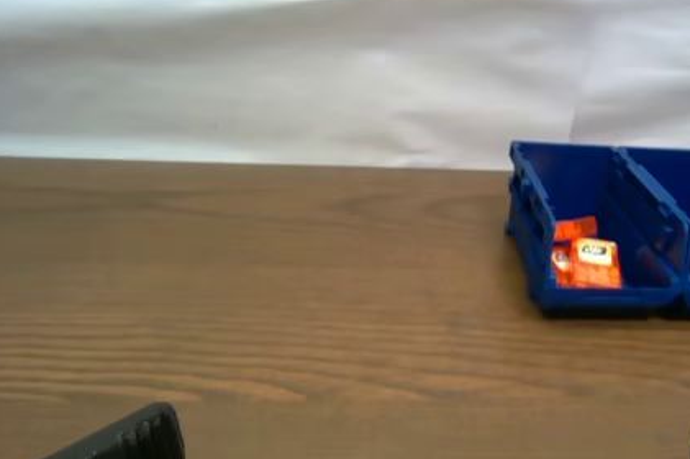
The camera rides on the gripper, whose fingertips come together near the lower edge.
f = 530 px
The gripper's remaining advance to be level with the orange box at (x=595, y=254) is 30.3 centimetres.
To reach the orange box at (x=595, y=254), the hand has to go right.
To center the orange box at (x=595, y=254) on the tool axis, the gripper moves 11.2 centimetres to the right and 11.7 centimetres down.
